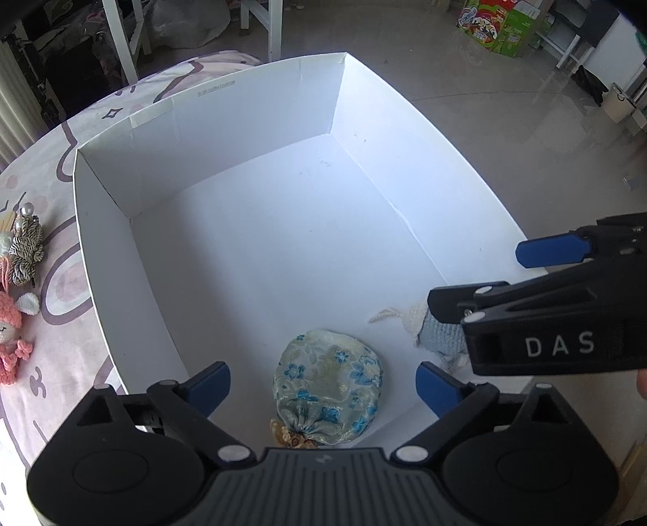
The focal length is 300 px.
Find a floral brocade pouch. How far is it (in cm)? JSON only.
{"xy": [328, 377], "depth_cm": 22.2}
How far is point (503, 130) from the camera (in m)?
0.67
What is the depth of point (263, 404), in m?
0.24
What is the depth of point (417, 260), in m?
0.30
